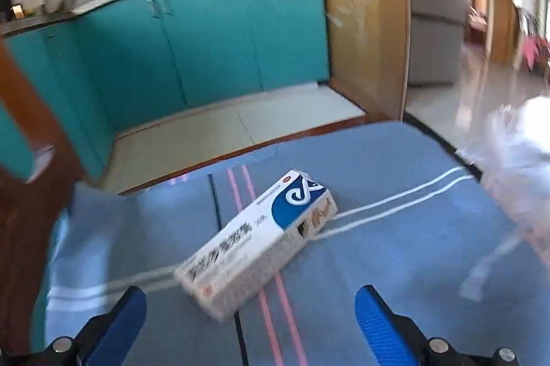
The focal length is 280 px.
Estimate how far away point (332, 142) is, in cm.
30.9
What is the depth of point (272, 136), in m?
1.257
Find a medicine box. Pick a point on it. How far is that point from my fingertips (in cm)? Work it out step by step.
Where the fingertips would meet: pixel (250, 286), depth ≈ 13.1 cm
Medicine box: pixel (257, 239), depth ≈ 21.2 cm
Ahead = object depth − fingertip depth = 21.2 − 13.1 = 8.1 cm
Right of the fingertips ≈ 0.5 cm
Down from the fingertips ≈ -1.6 cm
Distance = √(ahead² + right² + down²) = √(8.1² + 0.5² + (-1.6)²) = 8.3 cm
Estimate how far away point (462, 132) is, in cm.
108.3
